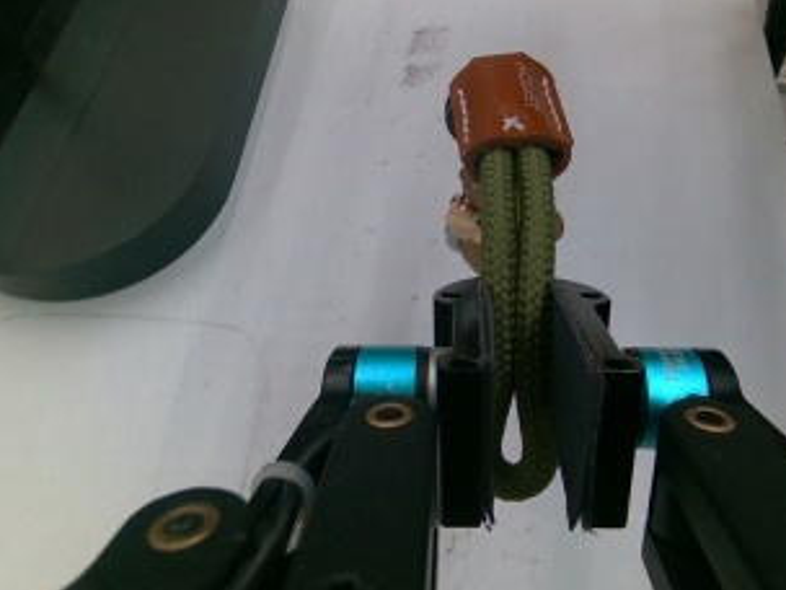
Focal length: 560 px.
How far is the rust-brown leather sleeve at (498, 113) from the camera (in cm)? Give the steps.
Actual size ≈ 2.2 cm
Edges: (448, 113), (564, 113)
Apparent size = 564 − 448 = 116 px
Distance from the camera = focal length × actual size ÷ apparent size = 560 × 2.2 ÷ 116 = 10.6 cm
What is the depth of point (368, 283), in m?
0.27
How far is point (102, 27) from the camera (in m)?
0.35
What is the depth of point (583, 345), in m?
0.07
